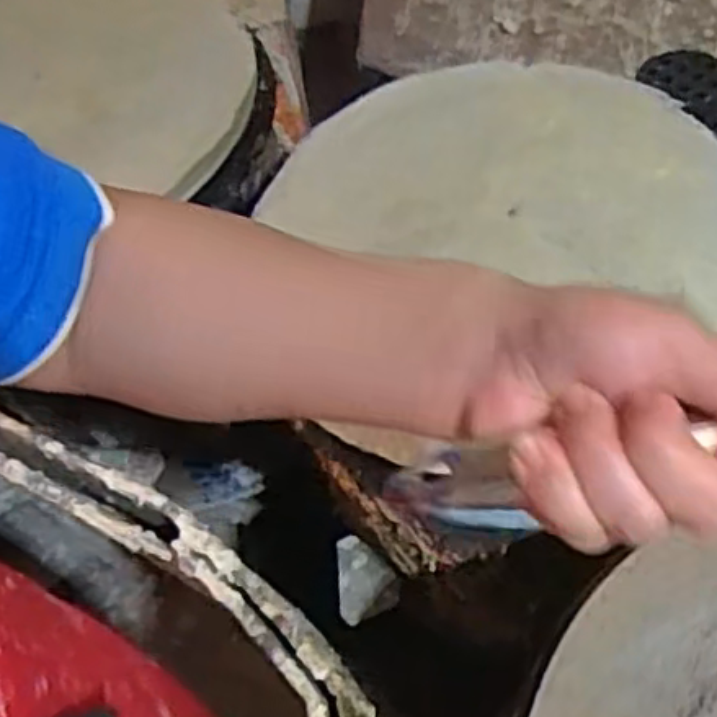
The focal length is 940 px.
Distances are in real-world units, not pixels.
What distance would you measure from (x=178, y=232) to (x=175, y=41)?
22.51 inches

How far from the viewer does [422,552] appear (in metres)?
0.755

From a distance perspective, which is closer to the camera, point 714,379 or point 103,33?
point 714,379

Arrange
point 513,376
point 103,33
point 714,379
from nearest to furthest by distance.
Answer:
point 714,379 → point 513,376 → point 103,33

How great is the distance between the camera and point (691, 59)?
990mm

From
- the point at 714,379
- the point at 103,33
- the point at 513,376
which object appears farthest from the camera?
the point at 103,33

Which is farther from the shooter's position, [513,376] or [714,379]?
[513,376]

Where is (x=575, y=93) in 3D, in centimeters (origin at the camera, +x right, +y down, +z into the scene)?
(18.2, -22.1, 75.6)

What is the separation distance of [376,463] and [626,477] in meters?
0.374

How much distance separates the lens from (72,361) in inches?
15.64

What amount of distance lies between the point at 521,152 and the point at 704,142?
15.0 centimetres

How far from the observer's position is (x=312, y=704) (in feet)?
2.016

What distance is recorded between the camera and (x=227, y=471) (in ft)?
3.567

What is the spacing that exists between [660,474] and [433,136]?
0.538m

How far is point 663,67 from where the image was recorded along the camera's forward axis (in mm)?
994

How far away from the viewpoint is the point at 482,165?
74.8 centimetres

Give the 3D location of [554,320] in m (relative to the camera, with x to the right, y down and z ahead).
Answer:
(0.060, -0.012, 0.282)

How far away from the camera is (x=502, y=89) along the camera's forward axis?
761 mm

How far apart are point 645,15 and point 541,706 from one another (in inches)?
38.57

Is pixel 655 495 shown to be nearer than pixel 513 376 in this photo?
Yes

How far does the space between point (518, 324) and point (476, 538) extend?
0.432 metres

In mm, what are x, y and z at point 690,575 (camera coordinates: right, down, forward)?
(189, 124, 521)

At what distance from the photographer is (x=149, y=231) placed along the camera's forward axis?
391 millimetres
